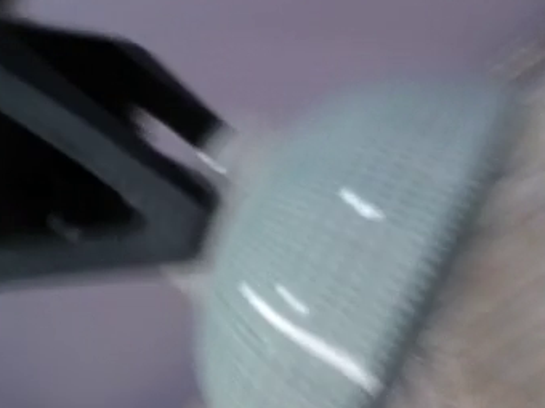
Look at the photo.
Between the surface at (185, 364) and the surface at (13, 255), the one closer to the camera is the surface at (13, 255).
The surface at (464, 344) appears at a camera distance of 52.3 centimeters.
The surface at (135, 63) is at a depth of 24.2 centimeters.
Between the surface at (113, 140) and the surface at (467, 119), the object deeper in the scene is the surface at (113, 140).
The surface at (281, 332) appears at a camera distance of 13.7 centimeters.
The actual distance between the surface at (467, 119) and the surface at (113, 140) is close to 7.6 centimeters.
The actual distance between the surface at (464, 344) and the surface at (185, 364) is close to 26.0 centimeters.
